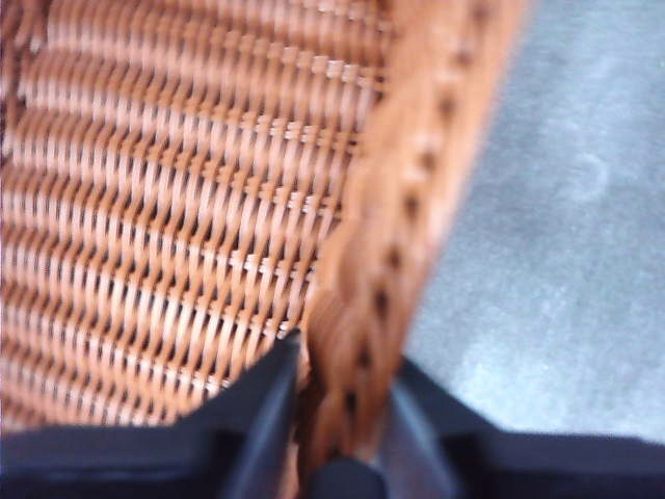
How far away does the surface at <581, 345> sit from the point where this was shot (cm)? 14.7 cm.
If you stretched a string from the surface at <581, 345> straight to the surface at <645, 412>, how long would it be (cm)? 2.7 cm.
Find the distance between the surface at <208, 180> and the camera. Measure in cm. 16.0 cm.
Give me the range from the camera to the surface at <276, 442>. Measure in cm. 9.8 cm.
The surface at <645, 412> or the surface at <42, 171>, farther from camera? The surface at <42, 171>.
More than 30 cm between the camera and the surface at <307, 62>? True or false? False.
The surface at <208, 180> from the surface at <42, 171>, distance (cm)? 6.6 cm.
